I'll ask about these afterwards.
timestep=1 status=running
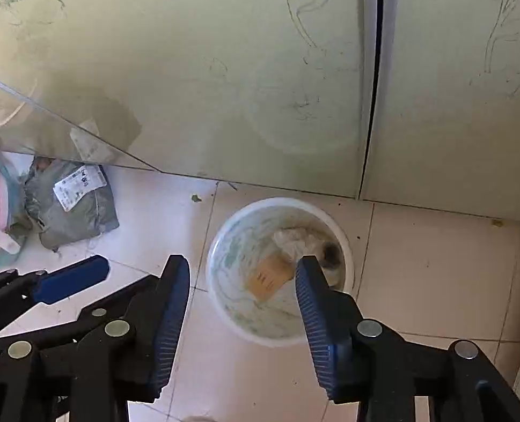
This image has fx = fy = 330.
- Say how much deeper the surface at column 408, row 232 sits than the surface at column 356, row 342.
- Around 40.3 cm
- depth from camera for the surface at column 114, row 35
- Around 13.9 cm
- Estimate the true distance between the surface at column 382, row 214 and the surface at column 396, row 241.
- Around 4.8 cm
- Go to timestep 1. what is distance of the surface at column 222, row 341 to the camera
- Around 55.8 cm
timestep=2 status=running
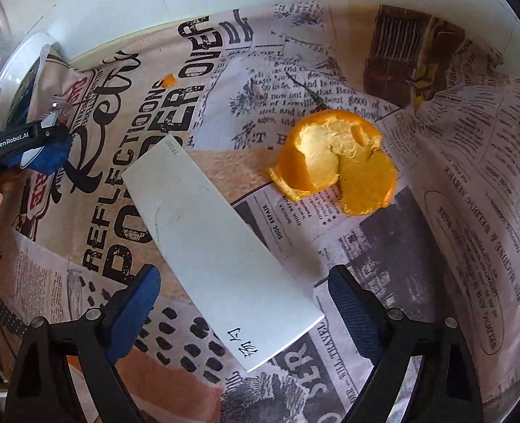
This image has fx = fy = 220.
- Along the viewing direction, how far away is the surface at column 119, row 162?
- Around 16.5 cm
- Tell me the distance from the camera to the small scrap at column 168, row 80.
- Around 19.8 cm
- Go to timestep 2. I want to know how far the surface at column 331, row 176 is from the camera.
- Around 12.5 cm
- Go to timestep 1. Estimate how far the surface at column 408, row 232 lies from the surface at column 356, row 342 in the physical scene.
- Around 45.3 cm
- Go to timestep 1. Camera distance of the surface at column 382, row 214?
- Around 49.0 cm
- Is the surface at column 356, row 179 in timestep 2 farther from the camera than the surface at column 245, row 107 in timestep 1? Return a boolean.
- False
